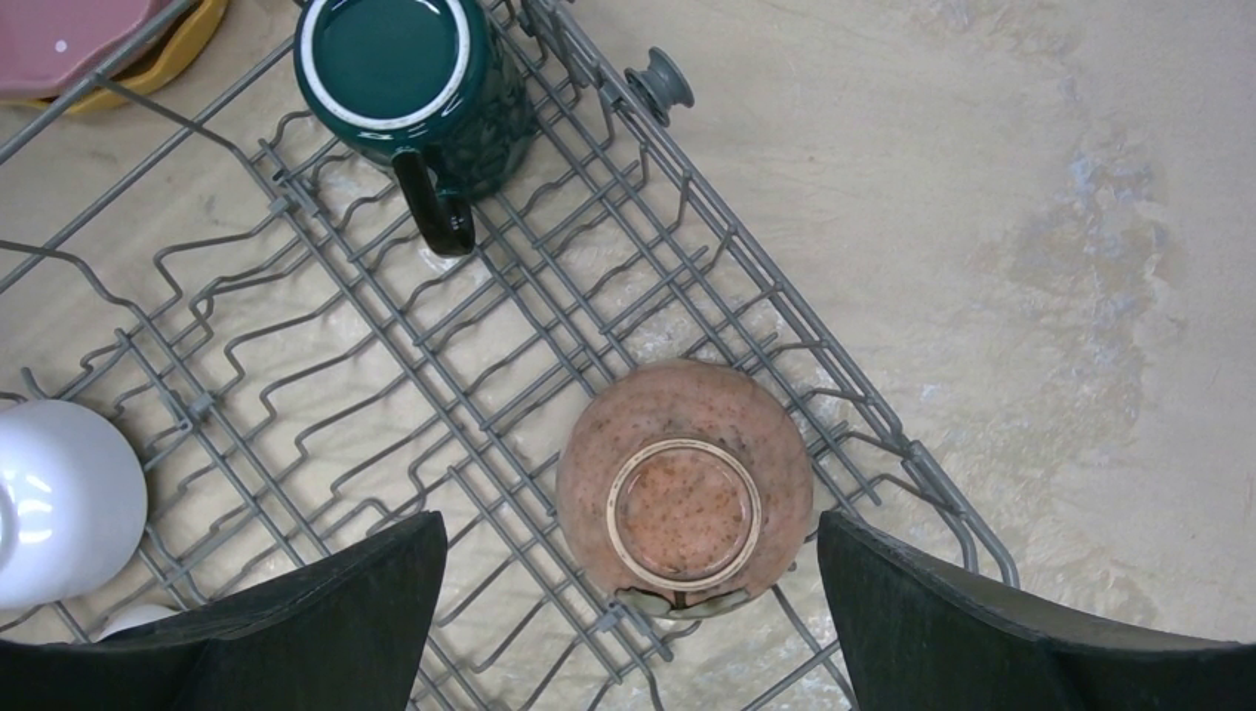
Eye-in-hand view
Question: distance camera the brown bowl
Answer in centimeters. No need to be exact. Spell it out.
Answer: twenty-seven centimetres

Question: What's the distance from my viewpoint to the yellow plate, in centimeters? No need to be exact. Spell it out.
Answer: thirty-four centimetres

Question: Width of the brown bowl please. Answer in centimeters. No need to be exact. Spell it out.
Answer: eleven centimetres

